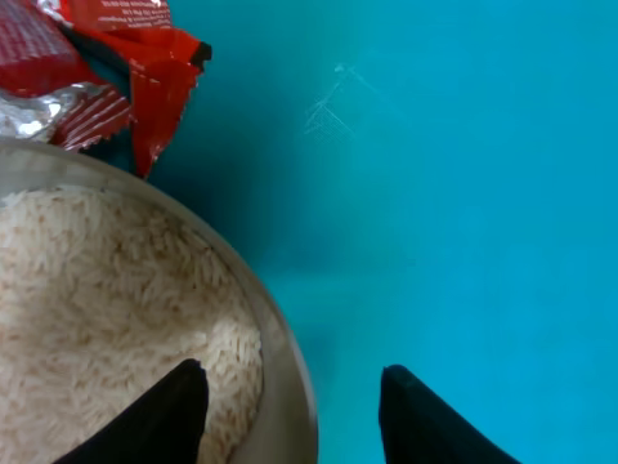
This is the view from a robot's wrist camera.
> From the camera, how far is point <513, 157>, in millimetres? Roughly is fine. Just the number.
131
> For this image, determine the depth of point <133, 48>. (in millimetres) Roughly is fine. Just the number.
82
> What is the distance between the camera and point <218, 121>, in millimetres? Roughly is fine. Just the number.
118
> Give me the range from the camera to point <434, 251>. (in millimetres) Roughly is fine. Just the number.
133
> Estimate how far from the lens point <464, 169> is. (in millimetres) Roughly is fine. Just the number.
130
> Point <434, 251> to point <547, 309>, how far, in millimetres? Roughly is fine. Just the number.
46
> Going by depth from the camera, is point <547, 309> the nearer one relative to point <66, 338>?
nope
